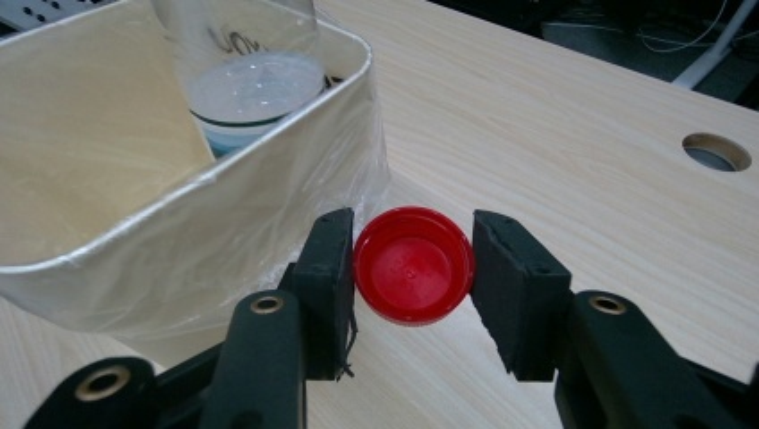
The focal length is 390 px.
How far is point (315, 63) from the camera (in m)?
0.16
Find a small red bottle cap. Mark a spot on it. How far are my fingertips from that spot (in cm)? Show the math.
Where the fingertips would meet: pixel (409, 236), depth ≈ 11.2 cm
Small red bottle cap: pixel (412, 252), depth ≈ 9.8 cm
Forward = object depth - fingertip depth = 9.8 - 11.2 = -1.4 cm
Right of the fingertips ≈ 0.0 cm
Down from the fingertips ≈ 0.3 cm
Total distance = sqrt(forward^2 + right^2 + down^2) = sqrt((-1.4)^2 + 0.0^2 + 0.3^2) = 1.4 cm
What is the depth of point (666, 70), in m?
1.52
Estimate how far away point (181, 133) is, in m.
0.27
